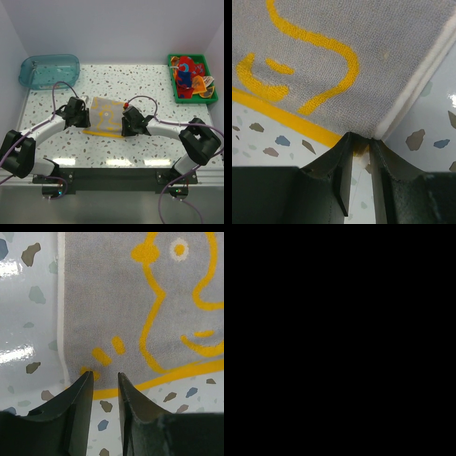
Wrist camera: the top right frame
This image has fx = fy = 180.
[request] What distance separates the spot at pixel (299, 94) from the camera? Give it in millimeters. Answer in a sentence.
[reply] The depth of the spot at pixel (299, 94) is 148 mm.
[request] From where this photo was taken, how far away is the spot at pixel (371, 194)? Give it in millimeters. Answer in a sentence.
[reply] Along the camera's viewing axis, the spot at pixel (371, 194) is 177 mm out.
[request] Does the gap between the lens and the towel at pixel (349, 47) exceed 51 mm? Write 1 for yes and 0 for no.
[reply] 1
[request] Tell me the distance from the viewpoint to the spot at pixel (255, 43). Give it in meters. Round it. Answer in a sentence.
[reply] The spot at pixel (255, 43) appears at a camera distance of 0.15 m.
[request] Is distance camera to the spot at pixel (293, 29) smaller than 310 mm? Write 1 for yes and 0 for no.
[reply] 1
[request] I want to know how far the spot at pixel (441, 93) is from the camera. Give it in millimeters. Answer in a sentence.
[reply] Along the camera's viewing axis, the spot at pixel (441, 93) is 116 mm out.
